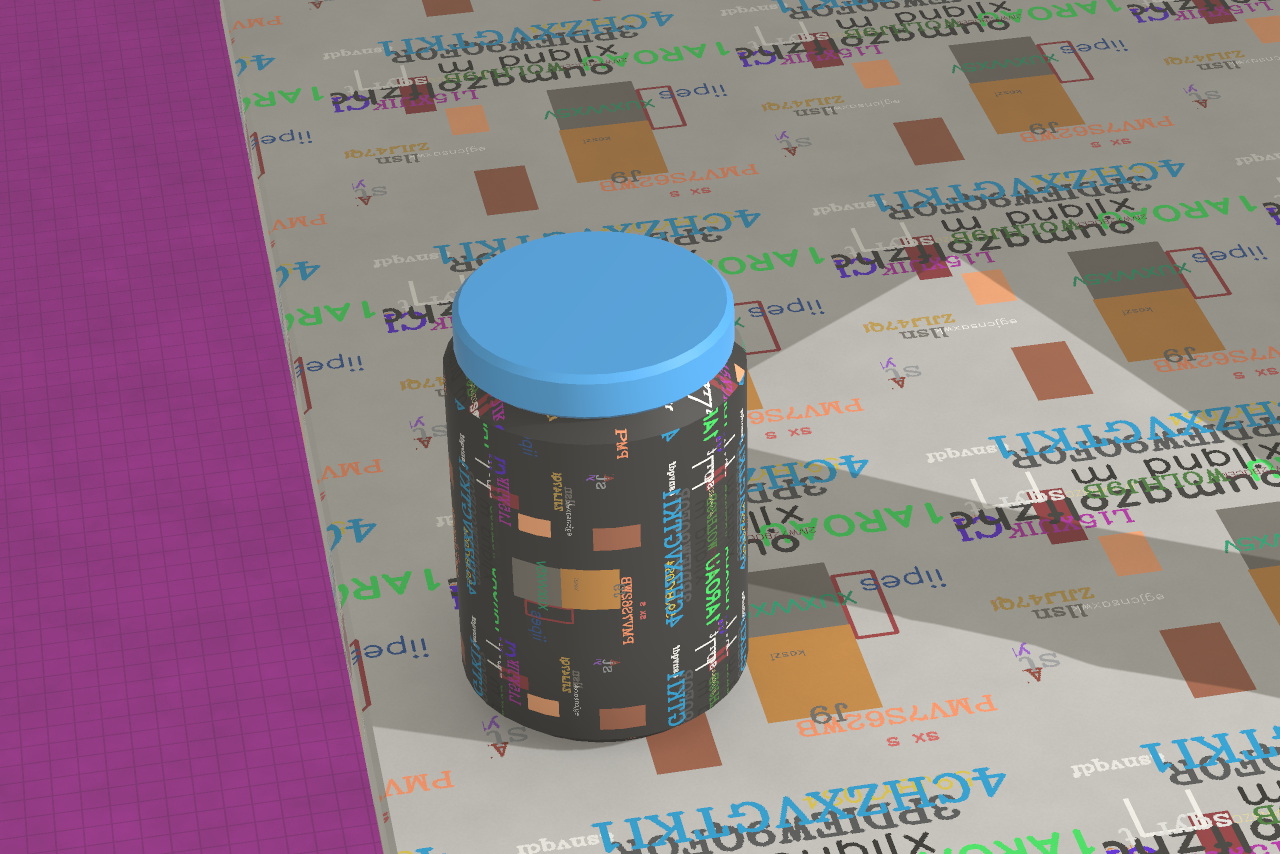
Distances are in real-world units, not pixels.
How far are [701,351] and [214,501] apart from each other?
1785mm

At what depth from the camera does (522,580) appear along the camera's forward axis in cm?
98.1

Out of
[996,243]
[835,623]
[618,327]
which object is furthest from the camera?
[996,243]

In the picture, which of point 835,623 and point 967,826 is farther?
point 835,623

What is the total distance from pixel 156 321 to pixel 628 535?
2005 mm

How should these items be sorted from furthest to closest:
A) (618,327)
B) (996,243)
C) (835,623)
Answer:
(996,243) → (835,623) → (618,327)

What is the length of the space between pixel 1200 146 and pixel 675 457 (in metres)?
0.423

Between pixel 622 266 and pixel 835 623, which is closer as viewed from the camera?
pixel 622 266

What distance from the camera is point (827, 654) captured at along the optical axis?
1048 mm

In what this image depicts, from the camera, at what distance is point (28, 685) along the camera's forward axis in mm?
2507

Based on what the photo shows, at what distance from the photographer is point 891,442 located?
114.4cm

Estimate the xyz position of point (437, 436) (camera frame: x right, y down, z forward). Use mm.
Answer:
(-69, 3, 1153)

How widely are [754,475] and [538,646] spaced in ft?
0.527

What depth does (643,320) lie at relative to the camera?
3.158 feet

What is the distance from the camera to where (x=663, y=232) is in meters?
1.261

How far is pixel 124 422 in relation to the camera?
279.4 cm

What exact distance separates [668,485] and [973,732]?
0.431 ft

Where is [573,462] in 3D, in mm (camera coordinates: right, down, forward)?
(-19, 10, 951)

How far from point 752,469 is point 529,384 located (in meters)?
0.202

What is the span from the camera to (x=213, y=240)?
9.954ft

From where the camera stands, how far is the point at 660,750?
39.83 inches

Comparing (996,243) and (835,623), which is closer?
(835,623)

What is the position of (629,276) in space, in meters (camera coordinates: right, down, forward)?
(-0.003, -0.044, 0.983)
